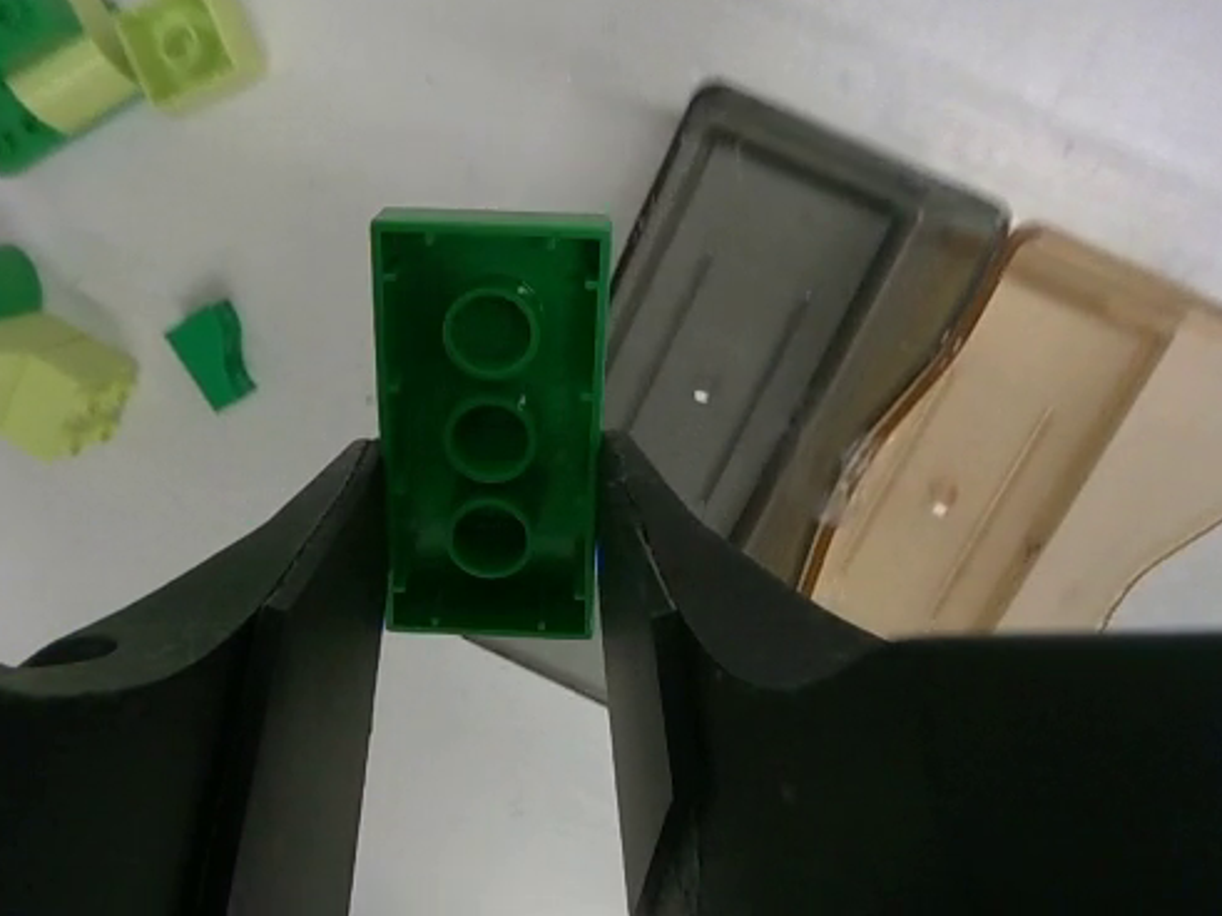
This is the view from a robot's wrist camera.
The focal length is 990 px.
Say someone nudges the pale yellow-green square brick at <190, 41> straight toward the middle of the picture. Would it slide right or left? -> right
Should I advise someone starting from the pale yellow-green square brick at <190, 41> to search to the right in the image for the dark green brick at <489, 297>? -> yes
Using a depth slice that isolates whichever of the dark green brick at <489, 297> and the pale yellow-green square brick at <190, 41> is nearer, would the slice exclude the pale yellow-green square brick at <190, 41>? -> yes
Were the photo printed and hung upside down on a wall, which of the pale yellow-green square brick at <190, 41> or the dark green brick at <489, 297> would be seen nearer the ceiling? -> the dark green brick
